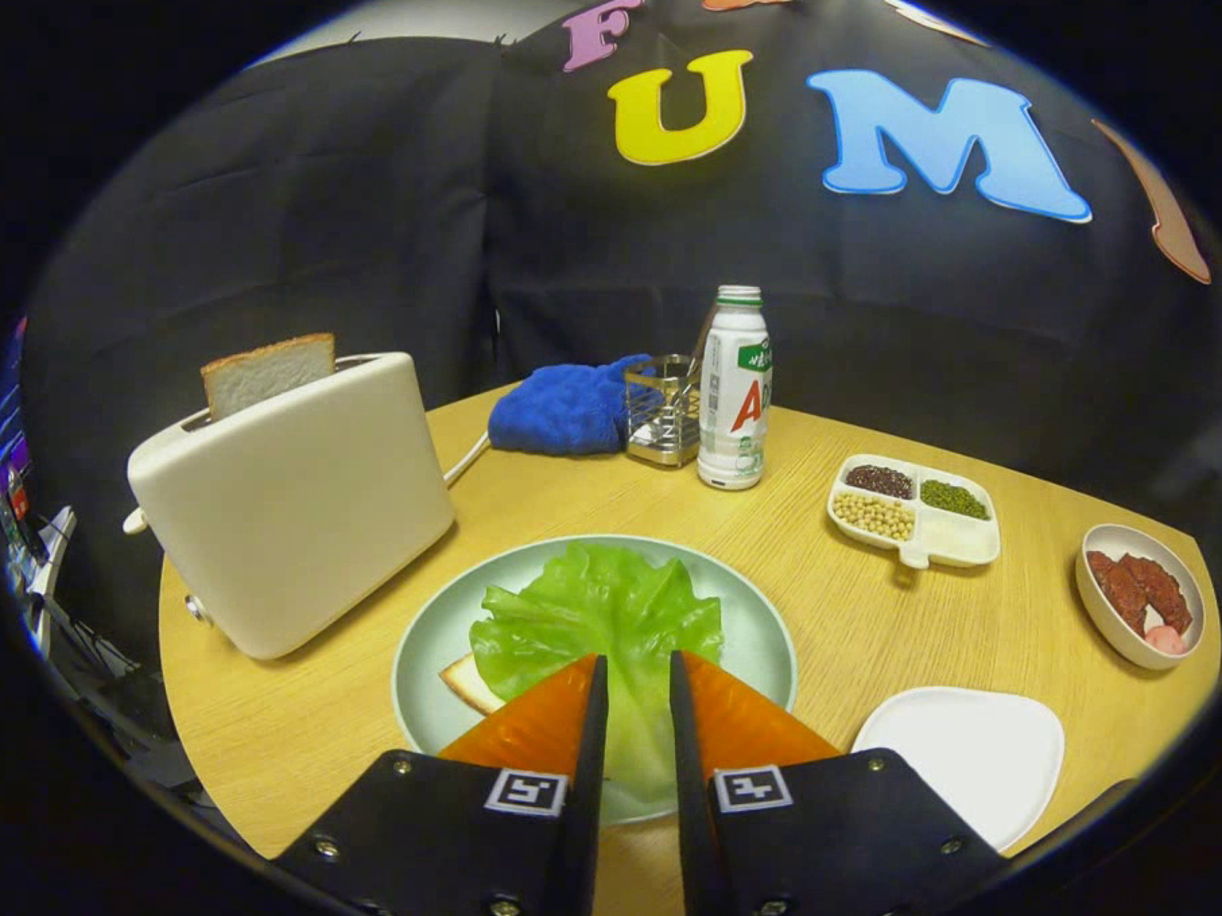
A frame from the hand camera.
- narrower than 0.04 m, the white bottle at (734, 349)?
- no
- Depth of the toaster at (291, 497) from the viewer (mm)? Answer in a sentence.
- The range from the camera to the toaster at (291, 497) is 193 mm.
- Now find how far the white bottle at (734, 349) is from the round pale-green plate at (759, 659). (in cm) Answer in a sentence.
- Taking depth into account, the round pale-green plate at (759, 659) and the white bottle at (734, 349) are 27.0 cm apart.
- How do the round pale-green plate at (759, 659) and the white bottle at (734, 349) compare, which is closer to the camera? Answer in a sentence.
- Weighing the round pale-green plate at (759, 659) against the white bottle at (734, 349) for camera distance, the nearer is the round pale-green plate.
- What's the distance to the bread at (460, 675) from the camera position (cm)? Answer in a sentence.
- From the viewpoint of this photo, the bread at (460, 675) is 18.1 cm away.
